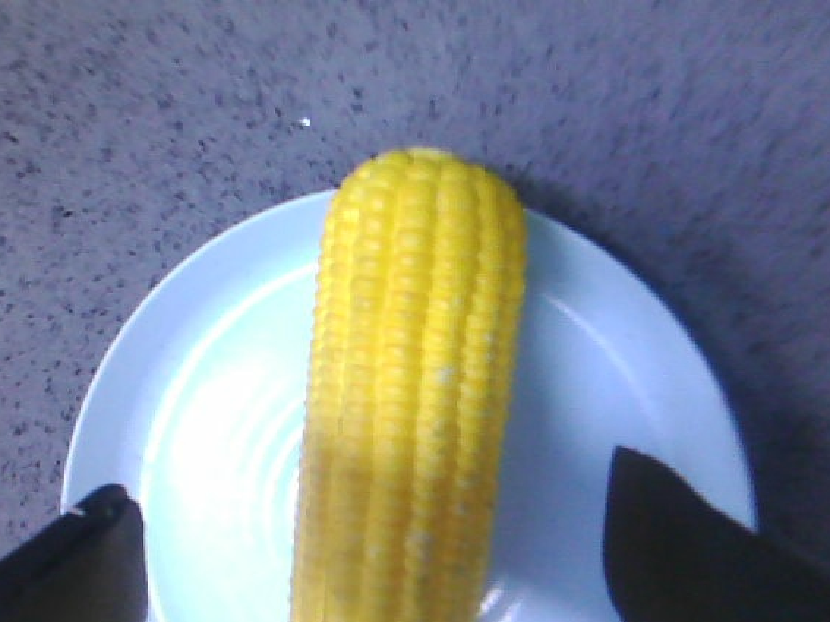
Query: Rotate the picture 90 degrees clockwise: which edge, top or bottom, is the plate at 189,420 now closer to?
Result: top
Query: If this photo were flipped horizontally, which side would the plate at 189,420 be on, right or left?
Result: right
